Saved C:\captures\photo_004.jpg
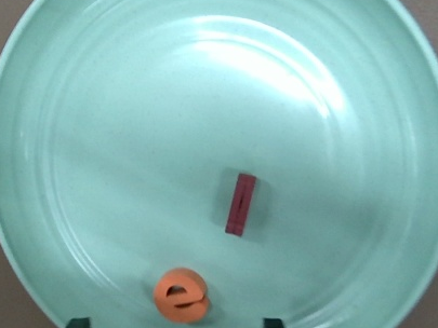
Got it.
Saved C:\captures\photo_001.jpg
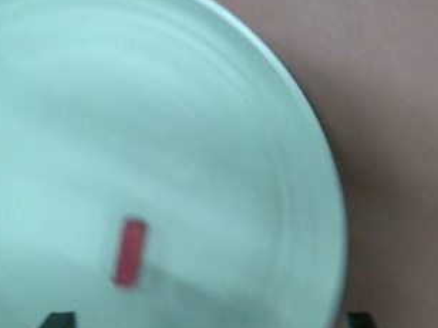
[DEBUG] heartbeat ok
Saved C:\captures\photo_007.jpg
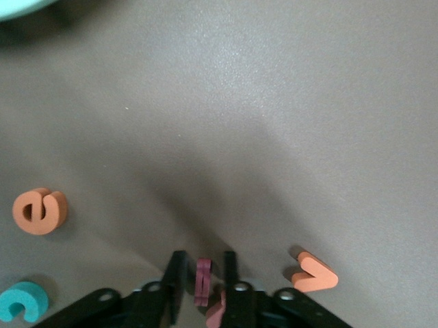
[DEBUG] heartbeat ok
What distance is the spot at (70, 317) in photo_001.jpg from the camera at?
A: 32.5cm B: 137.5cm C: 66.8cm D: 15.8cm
D
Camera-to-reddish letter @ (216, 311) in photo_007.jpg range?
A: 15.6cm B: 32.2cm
A
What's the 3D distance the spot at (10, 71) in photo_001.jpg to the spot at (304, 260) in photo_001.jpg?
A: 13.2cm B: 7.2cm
A
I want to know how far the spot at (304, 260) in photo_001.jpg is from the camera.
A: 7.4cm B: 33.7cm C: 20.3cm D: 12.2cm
C
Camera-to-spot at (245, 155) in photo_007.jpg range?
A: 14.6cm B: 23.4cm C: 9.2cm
A
